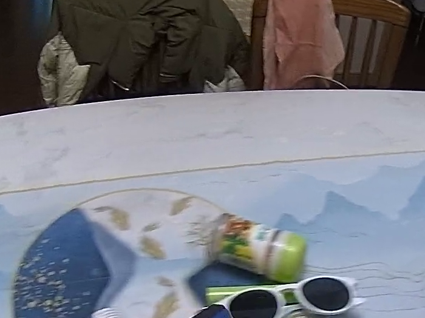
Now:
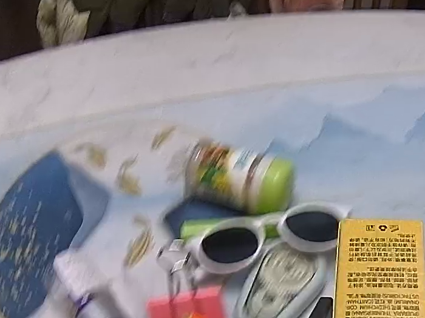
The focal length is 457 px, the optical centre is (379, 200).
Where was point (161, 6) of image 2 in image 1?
[158, 64]
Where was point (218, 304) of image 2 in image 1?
out of view
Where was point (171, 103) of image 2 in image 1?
[187, 173]
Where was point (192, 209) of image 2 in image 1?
[215, 274]
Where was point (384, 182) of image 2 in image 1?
[382, 255]
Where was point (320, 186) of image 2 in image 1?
[325, 257]
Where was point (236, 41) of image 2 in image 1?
[243, 115]
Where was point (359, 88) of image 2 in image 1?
[357, 167]
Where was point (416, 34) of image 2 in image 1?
[407, 113]
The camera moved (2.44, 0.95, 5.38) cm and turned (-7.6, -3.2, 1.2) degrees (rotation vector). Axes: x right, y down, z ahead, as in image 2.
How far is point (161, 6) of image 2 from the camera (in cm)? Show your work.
In image 1: (158, 64)
Lens distortion: too large to triangulate
Depth by eye ≈ 105.7 cm
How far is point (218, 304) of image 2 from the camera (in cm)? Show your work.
In image 1: out of view, so can't triangulate
Depth by eye ≈ 27.2 cm
